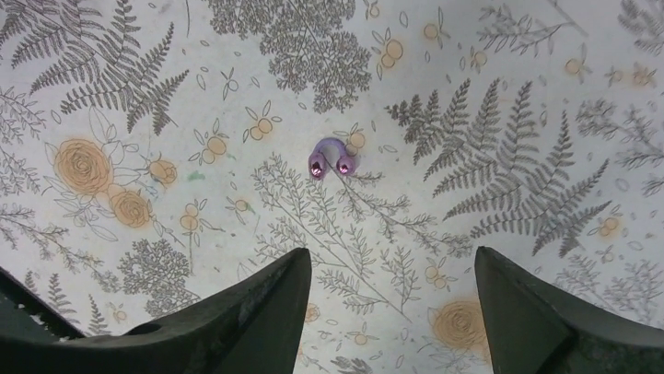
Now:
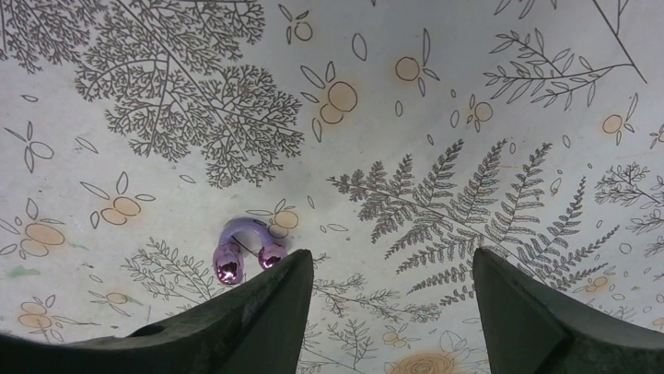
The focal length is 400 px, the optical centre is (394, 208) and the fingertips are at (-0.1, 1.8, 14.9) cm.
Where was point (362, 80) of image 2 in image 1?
[405, 39]
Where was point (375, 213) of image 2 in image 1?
[415, 137]
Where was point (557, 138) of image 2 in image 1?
[535, 78]
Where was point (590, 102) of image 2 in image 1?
[552, 51]
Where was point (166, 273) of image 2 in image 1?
[276, 184]
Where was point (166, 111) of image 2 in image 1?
[299, 60]
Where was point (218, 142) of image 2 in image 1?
[323, 80]
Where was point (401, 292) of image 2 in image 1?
[437, 218]
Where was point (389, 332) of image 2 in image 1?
[430, 266]
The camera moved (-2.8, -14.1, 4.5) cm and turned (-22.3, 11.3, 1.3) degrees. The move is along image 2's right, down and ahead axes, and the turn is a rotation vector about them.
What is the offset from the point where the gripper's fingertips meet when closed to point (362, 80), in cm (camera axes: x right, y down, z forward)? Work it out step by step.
In image 1: (405, 39)
Lens distortion: small
With the camera's turn undone = (405, 39) rotated by (22.3, -11.3, -1.3) degrees = (308, -201)
Parallax in y = -201 - 80 = -281 px
Pixels from centre = -201 - 208 = -409 px
Depth = (focal length * move down - pixels from centre * move ahead) / parallax = (400 * (-14.1) - (-409) * 4.5) / (-281) = (-5640 - (-1840.5)) / (-281) = -3799.5 / (-281) = 13.5 cm
Right of the camera = (x - centre x) * depth / focal length = (362 - 394) * 13.5 / 400 = -1.1 cm
Down from the camera = (y - centre y) * depth / focal length = (80 - 208) * 13.5 / 400 = -4.3 cm
From the fingertips = (right, down, depth) - fingertips = (-1.1, -4.3, 13.5) - (-0.1, 1.8, 14.9) = (-1.0, -6.1, -1.4) cm
Would closing now pinch that exact spot? no
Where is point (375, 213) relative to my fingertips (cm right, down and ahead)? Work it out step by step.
In image 1: (415, 137)
Lens distortion: small
With the camera's turn undone = (415, 137) rotated by (22.3, -11.3, -1.3) degrees = (328, -47)
Parallax in y = -47 - 213 = -260 px
Pixels from centre = -47 - 208 = -255 px
Depth = (focal length * move down - pixels from centre * move ahead) / parallax = (400 * (-14.1) - (-255) * 4.5) / (-260) = (-5640 - (-1147.5)) / (-260) = -4492.5 / (-260) = 17.3 cm
Right of the camera = (x - centre x) * depth / focal length = (375 - 394) * 17.3 / 400 = -0.8 cm
Down from the camera = (y - centre y) * depth / focal length = (213 - 208) * 17.3 / 400 = 0.2 cm
From the fingertips = (right, down, depth) - fingertips = (-0.8, 0.2, 17.3) - (-0.1, 1.8, 14.9) = (-0.7, -1.6, 2.4) cm
Would closing now pinch that exact spot? no
